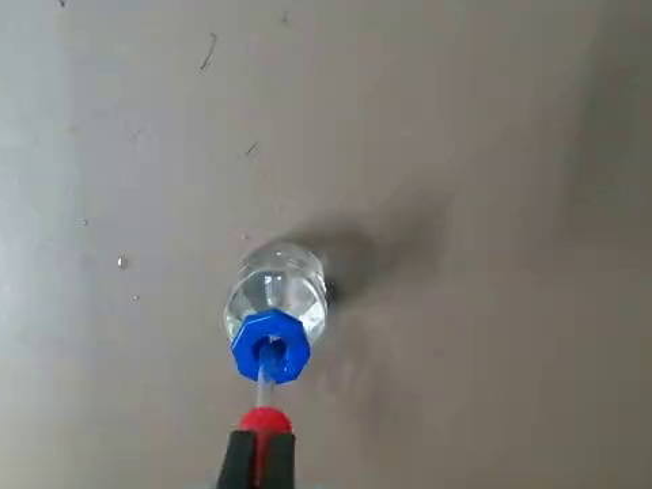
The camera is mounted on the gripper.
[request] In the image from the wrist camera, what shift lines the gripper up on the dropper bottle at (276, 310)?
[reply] 0.0 in to the right, then 1.1 in up
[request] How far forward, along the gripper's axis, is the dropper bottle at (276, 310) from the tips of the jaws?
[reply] roughly 3.7 in
